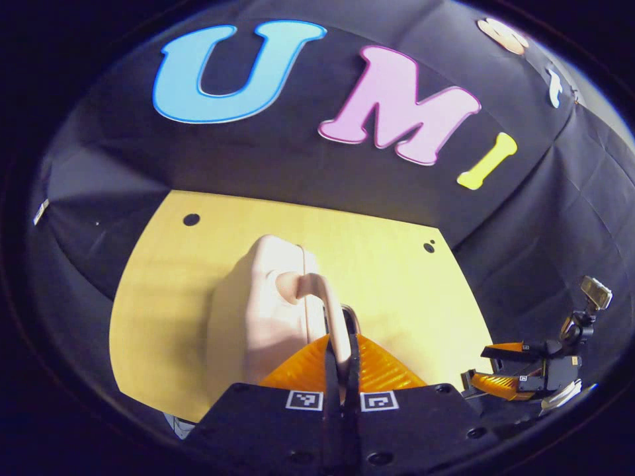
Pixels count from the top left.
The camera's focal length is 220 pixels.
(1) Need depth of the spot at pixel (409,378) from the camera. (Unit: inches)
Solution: 2.8 in
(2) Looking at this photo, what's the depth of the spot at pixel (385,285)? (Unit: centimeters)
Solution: 56.7 cm
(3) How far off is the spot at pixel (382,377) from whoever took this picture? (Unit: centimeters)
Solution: 7.7 cm
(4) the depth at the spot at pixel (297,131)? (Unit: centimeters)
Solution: 42.5 cm
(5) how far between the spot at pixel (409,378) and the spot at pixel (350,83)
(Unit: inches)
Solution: 19.4 in
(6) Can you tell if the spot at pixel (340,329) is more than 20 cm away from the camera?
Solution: No
